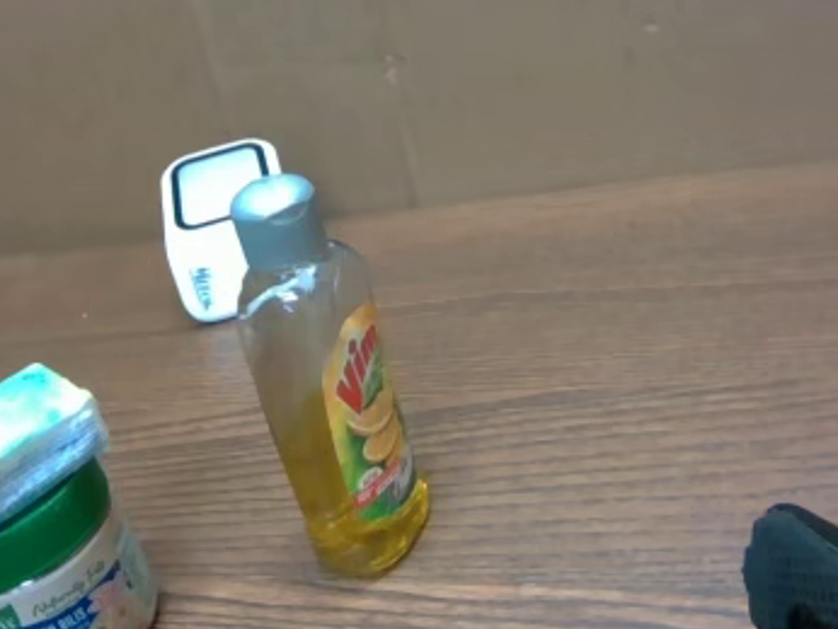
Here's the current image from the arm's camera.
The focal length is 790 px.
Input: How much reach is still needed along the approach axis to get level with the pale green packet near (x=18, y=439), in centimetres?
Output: 14.8
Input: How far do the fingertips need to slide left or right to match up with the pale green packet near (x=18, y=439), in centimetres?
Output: left 12.4
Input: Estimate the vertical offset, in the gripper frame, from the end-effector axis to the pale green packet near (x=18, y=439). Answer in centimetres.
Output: down 10.0
